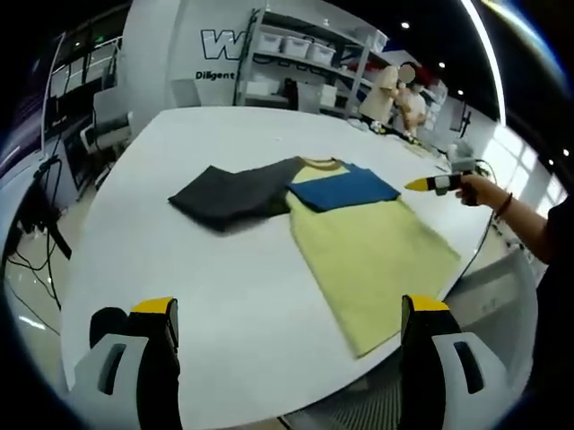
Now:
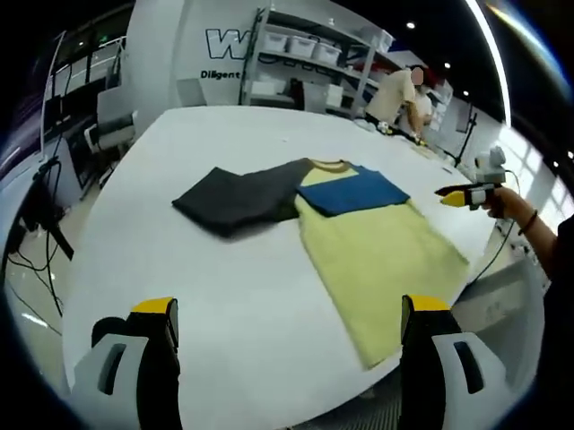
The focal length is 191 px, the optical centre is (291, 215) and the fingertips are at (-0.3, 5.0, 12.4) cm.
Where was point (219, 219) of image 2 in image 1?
[215, 214]
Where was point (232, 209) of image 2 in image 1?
[226, 204]
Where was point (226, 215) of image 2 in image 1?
[221, 210]
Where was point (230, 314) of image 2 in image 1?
[225, 307]
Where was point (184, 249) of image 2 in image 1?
[180, 243]
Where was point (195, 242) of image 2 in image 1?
[190, 238]
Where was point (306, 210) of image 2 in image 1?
[297, 206]
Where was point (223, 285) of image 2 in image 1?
[218, 277]
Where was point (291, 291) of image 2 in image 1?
[283, 283]
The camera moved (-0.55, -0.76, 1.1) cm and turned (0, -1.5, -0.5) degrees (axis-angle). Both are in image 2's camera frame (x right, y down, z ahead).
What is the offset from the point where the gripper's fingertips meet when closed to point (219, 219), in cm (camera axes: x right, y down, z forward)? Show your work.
In image 1: (215, 214)
Lens distortion: small
Without the rotation = (215, 214) rotated by (0, 1.5, 0.5) degrees = (221, 213)
Parallax in y = 213 - 219 = -6 px, too small to triangulate
Depth by eye ~ 24.5 cm
Right of the camera ~ -9.7 cm
Down from the camera ~ 0.7 cm
Offset = (right, down, depth) - fingertips = (-9.7, 0.7, 24.5) - (-0.3, 5.0, 12.4) = (-9.4, -4.3, 12.1) cm
Is that point where the fingertips would close? no
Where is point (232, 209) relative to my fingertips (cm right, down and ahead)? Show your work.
In image 1: (226, 204)
Lens distortion: small
Without the rotation = (226, 204) rotated by (0, 1.5, 0.5) degrees = (232, 204)
Parallax in y = 204 - 209 = -5 px, too small to triangulate
Depth by eye ~ 26.9 cm
Right of the camera ~ -8.6 cm
Down from the camera ~ -0.9 cm
Offset = (right, down, depth) - fingertips = (-8.6, -0.9, 26.9) - (-0.3, 5.0, 12.4) = (-8.3, -5.9, 14.5) cm
Is that point where the fingertips would close? no
